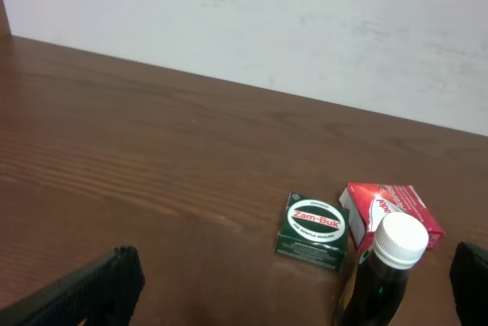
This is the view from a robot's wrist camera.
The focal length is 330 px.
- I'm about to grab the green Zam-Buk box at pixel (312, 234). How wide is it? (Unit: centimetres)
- My estimate is 6.0 cm.
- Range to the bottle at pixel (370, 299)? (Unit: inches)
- The camera is 8.1 in from the bottle at pixel (370, 299).
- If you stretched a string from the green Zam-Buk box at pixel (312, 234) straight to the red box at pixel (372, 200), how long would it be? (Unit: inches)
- Straight line: 3.2 in.
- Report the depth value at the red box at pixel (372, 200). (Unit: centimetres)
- It's roughly 33.4 cm from the lens.
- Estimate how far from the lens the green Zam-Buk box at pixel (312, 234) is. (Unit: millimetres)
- Somewhere near 293 mm.
